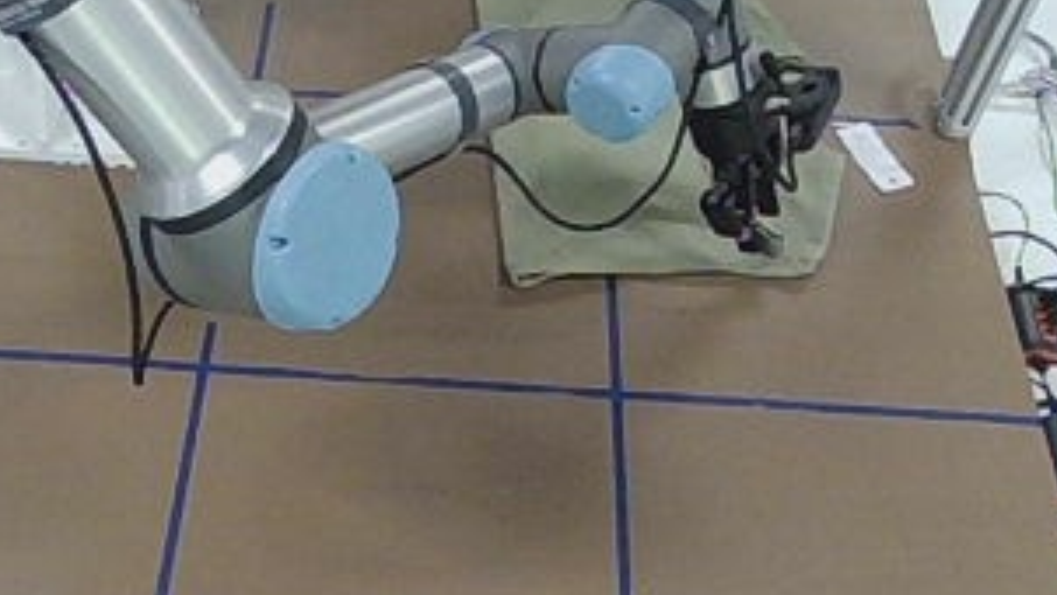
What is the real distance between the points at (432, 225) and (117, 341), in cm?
35.0
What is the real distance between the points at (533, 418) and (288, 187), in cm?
51.9
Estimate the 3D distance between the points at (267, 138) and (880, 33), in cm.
107.1
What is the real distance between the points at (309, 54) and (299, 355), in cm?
44.1
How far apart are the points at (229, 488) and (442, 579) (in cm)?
21.2
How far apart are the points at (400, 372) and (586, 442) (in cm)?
19.0
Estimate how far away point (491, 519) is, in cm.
115.2
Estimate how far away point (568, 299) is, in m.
1.302
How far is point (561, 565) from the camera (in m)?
1.127
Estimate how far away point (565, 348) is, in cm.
126.8
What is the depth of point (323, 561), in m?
1.127
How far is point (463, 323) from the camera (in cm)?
128.4
